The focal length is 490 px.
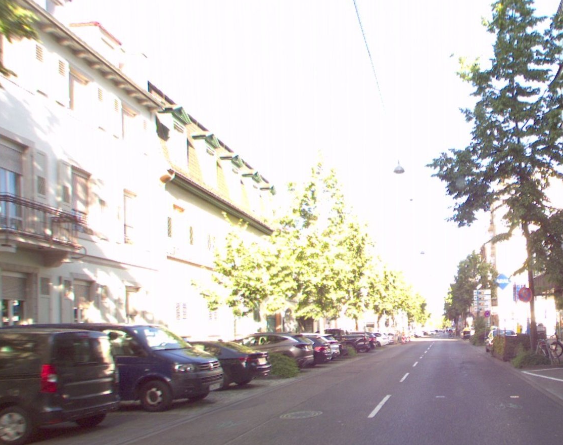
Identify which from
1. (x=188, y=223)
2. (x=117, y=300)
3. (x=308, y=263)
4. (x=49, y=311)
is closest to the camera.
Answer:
(x=49, y=311)

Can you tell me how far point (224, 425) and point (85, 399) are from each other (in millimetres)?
2212

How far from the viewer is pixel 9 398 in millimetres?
8787

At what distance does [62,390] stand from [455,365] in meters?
14.5

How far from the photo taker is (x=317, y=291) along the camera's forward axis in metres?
31.2

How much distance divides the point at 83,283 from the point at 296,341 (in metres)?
7.47

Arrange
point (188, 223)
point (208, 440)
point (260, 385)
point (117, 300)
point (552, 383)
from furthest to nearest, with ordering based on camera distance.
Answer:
point (188, 223) → point (117, 300) → point (260, 385) → point (552, 383) → point (208, 440)

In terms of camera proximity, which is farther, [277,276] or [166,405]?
[277,276]

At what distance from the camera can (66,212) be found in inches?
768

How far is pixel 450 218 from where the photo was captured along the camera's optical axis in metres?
17.5

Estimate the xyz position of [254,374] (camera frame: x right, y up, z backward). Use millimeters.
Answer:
(-739, -4332, -14633)

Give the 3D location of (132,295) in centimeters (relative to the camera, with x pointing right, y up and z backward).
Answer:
(-562, -305, -2234)

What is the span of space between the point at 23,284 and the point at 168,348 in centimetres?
753

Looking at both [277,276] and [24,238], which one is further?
[277,276]

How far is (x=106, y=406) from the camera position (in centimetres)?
942

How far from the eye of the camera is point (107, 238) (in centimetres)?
2124

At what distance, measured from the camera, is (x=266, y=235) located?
123 feet

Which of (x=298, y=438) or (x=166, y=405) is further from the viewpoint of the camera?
(x=166, y=405)

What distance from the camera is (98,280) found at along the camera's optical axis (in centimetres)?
2042

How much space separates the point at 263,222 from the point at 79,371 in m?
26.8

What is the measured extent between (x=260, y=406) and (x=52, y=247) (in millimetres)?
9431

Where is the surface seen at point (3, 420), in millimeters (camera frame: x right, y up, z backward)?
(-4104, -3100, -8797)

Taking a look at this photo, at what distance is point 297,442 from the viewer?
6556mm
